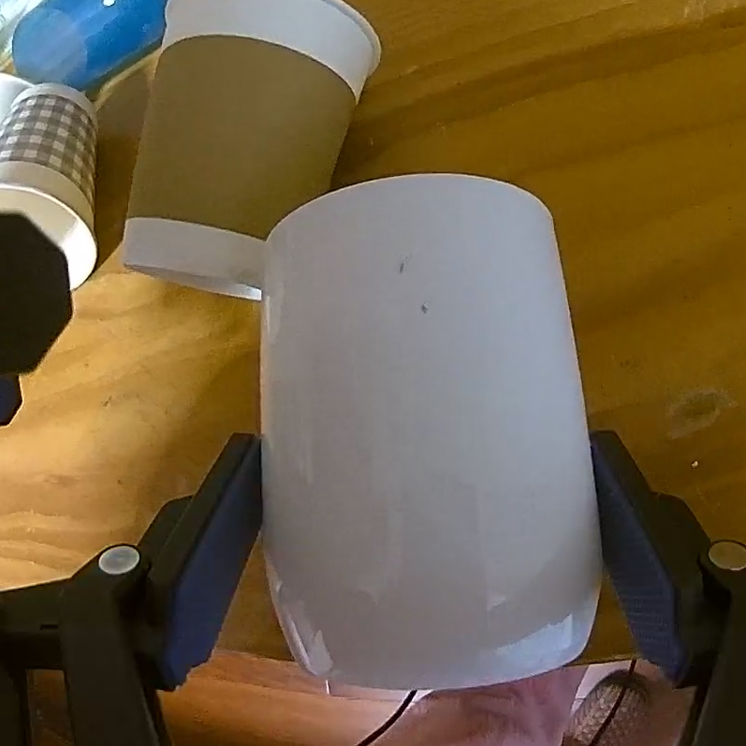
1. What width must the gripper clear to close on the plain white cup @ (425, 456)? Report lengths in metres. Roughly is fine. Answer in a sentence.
That'd be about 0.06 metres.
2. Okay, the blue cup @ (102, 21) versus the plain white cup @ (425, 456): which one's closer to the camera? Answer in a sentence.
The closer one is the plain white cup.
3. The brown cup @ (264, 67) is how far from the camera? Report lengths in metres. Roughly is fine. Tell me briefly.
Roughly 0.13 metres.
